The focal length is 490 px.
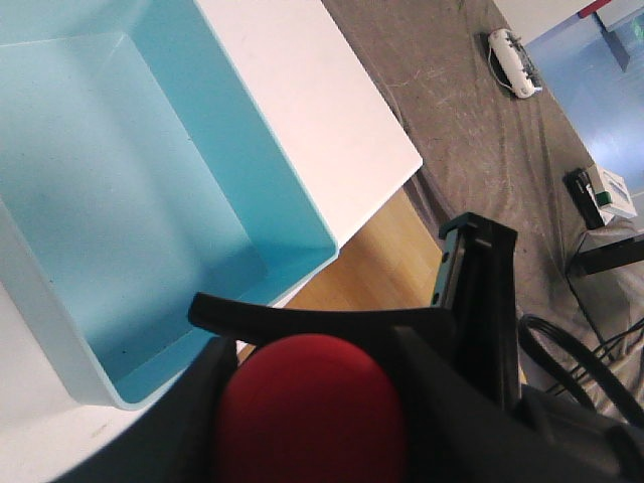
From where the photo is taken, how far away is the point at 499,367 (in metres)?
0.144

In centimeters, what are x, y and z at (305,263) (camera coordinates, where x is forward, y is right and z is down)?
(47.0, -1.6, 4.2)

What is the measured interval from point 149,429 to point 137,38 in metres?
0.507

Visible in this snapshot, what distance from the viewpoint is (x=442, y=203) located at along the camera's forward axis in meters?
0.764

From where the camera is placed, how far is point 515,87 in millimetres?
959

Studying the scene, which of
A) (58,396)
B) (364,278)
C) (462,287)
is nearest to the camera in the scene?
(462,287)

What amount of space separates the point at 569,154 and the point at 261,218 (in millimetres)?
774

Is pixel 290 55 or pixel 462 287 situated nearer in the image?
pixel 462 287

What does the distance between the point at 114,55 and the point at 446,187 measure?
1.608 ft

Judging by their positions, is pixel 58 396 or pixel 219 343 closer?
pixel 219 343

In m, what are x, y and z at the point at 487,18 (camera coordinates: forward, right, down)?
(1.043, 0.346, -0.421)

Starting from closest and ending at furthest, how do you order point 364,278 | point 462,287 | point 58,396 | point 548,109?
point 462,287
point 58,396
point 548,109
point 364,278

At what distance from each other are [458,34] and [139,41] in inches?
25.55

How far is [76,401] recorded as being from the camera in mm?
370

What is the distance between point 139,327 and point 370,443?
367 mm

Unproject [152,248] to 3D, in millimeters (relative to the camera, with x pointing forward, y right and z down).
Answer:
(447, -154, 26)

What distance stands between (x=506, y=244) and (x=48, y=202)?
0.368 m

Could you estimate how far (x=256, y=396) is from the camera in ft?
0.301

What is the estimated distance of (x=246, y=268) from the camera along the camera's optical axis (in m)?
0.505

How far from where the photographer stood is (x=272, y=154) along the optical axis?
47.1 cm

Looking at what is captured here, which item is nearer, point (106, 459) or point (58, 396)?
point (106, 459)

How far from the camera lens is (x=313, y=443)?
0.088 m

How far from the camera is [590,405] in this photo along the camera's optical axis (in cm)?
19.2
